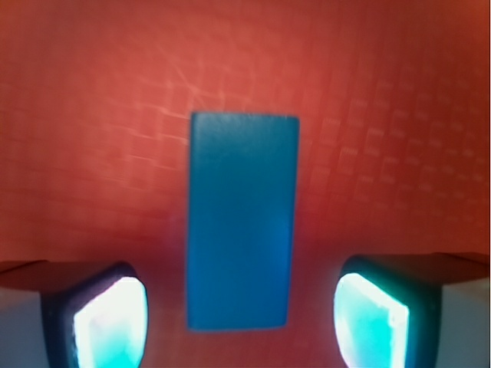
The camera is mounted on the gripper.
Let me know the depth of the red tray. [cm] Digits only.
8.5
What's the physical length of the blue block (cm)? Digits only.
5.9
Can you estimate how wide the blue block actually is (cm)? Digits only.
2.8
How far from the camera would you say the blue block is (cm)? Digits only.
6.7
